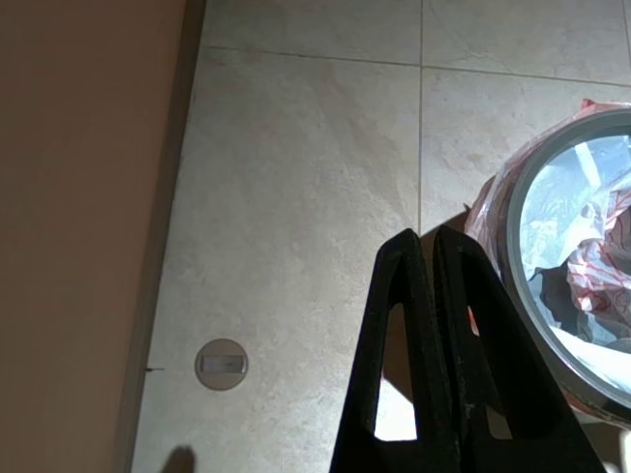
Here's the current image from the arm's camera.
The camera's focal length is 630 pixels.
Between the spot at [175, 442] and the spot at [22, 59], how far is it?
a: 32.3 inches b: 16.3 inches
b

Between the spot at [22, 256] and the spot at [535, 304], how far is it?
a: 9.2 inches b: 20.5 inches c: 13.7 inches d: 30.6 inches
c

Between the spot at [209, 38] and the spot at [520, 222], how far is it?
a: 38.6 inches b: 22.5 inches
b

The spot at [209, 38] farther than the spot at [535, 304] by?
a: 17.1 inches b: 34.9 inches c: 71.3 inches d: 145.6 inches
a

